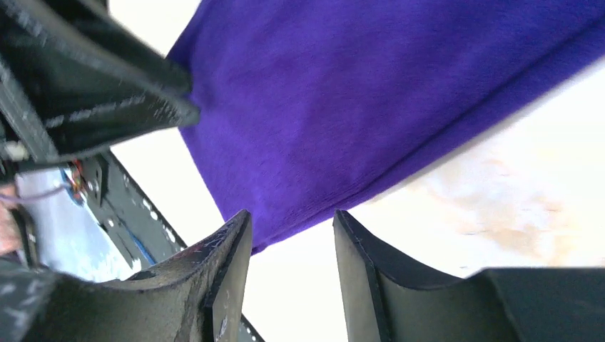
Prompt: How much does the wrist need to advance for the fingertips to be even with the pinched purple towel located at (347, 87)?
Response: Approximately 5.0 cm.

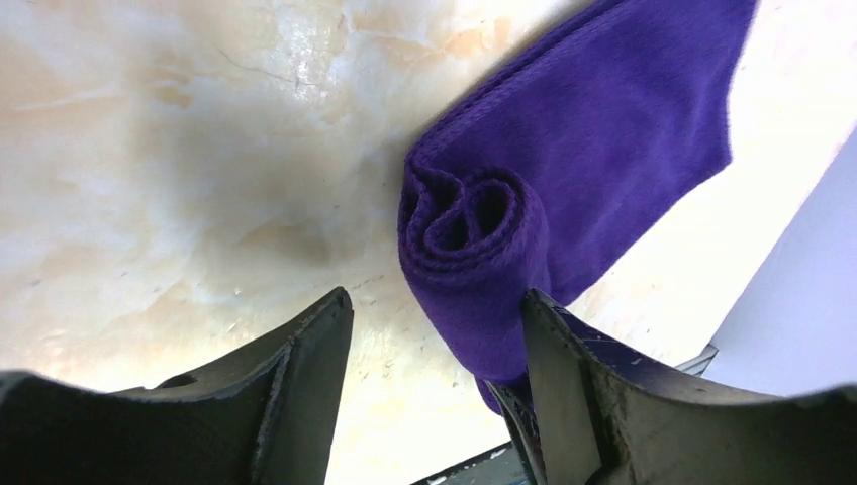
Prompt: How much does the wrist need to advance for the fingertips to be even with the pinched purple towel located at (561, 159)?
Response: Approximately 5.0 cm.

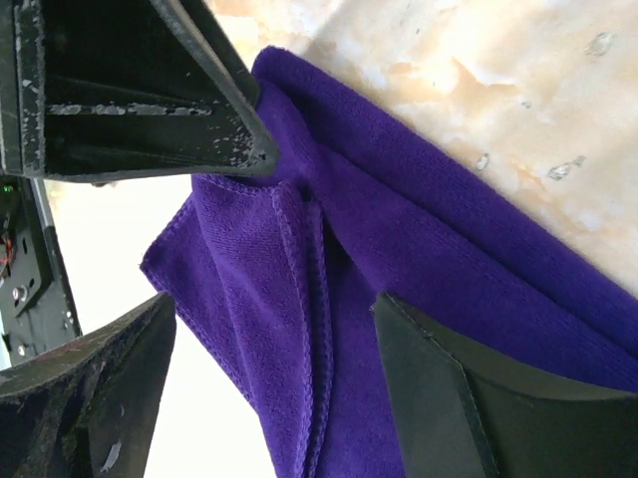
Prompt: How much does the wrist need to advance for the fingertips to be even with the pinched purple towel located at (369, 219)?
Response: Approximately 3.0 cm.

